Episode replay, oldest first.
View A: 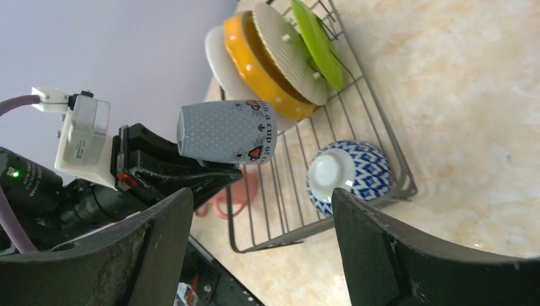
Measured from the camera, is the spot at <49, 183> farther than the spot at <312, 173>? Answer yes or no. no
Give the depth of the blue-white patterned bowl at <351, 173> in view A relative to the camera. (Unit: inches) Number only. 12.7
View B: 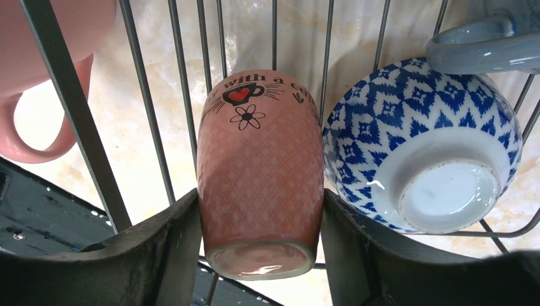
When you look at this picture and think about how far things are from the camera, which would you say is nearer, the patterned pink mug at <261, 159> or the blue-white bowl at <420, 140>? patterned pink mug
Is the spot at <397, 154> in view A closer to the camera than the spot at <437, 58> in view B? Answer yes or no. no
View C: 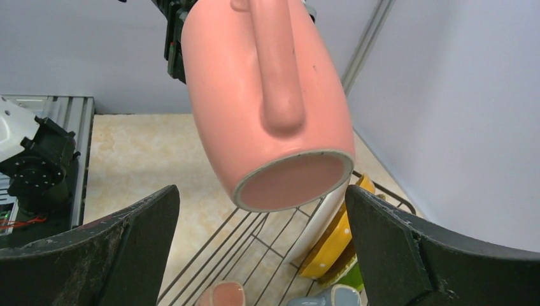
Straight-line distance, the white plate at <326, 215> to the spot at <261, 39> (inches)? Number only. 11.7
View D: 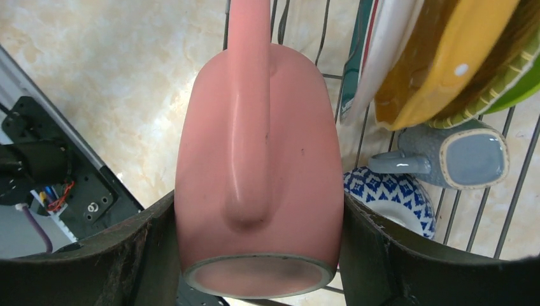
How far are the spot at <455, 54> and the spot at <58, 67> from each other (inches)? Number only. 18.2
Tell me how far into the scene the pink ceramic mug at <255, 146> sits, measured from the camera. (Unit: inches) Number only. 3.2
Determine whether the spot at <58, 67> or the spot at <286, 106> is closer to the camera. spot at <286, 106>
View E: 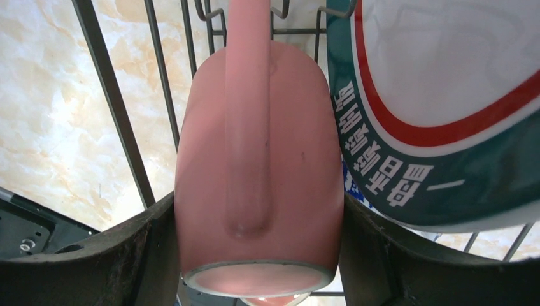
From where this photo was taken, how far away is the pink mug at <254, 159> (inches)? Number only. 3.1
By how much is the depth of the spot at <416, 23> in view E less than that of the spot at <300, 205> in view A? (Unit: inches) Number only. 14.4
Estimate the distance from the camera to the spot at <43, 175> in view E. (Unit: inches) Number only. 10.6
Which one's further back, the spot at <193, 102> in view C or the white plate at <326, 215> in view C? white plate at <326, 215> in view C
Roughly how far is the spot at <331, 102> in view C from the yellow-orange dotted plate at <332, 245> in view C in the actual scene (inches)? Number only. 11.1
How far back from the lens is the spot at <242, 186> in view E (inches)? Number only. 3.1
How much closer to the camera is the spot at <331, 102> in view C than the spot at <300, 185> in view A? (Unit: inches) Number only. 13.7
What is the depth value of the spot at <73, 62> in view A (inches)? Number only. 26.2
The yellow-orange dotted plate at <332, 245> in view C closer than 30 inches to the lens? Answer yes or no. yes
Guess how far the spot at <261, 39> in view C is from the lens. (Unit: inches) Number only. 4.2
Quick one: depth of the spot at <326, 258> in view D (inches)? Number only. 3.8
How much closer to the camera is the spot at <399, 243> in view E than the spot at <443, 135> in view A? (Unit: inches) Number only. 9.8
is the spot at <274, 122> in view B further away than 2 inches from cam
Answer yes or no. yes
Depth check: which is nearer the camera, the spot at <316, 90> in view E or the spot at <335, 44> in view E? spot at <316, 90> in view E
